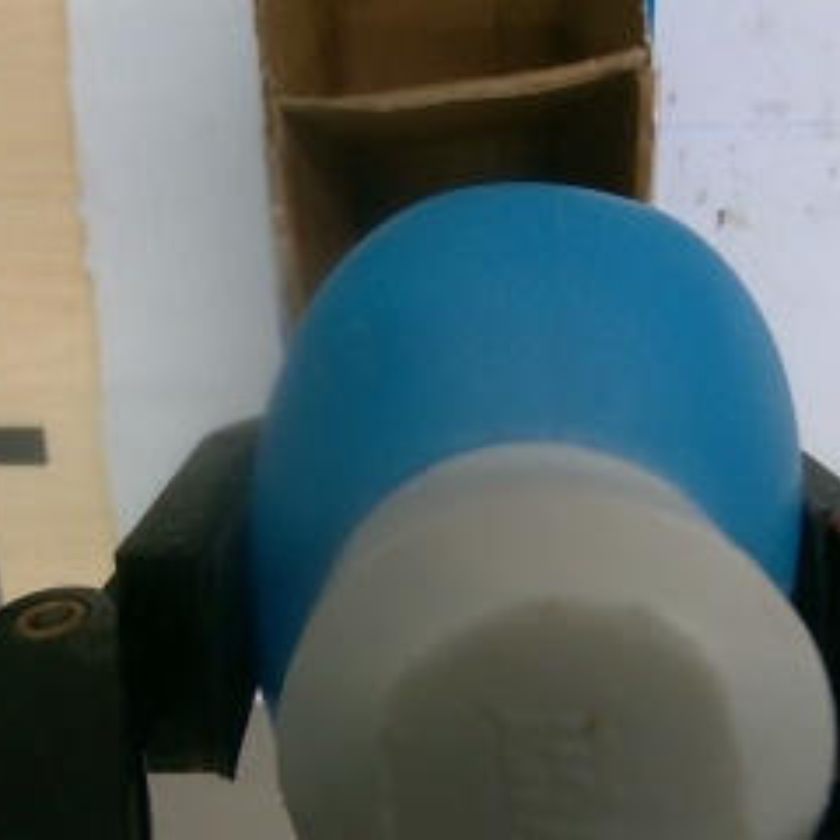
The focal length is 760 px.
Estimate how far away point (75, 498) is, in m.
0.419
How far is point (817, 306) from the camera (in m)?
0.359
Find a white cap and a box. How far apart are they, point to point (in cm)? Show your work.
White cap: at (558, 687), depth ~ 5.2 cm
Box: at (432, 96), depth ~ 20.6 cm
Offset in the image plane ~ 10.7 cm
Depth offset = 20.6 - 5.2 = 15.4 cm
Distance = sqrt(offset in the image plane**2 + depth offset**2) = sqrt(10.7**2 + 15.4**2) = 18.8 cm
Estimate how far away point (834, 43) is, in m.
0.334
